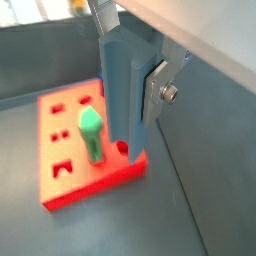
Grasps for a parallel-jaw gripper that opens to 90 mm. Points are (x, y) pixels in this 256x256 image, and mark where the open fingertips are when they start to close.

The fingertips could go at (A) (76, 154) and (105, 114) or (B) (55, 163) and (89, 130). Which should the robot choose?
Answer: A

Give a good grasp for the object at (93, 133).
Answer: [[75, 138], [108, 127]]

